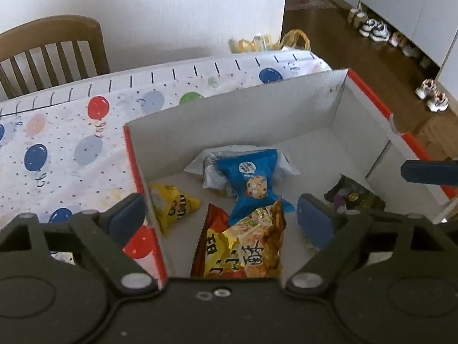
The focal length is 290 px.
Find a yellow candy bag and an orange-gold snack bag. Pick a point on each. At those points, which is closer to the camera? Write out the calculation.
Yellow candy bag: pixel (171, 208), depth ≈ 28.2 cm
Orange-gold snack bag: pixel (244, 246), depth ≈ 22.8 cm
Depths: 22.8 < 28.2
Closer to the camera: orange-gold snack bag
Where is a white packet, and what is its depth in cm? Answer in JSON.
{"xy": [205, 165], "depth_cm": 30.6}
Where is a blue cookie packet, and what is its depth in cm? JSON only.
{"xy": [250, 180], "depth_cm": 28.4}
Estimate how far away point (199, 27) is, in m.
1.12
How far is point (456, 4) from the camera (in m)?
1.18
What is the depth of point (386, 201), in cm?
30.4
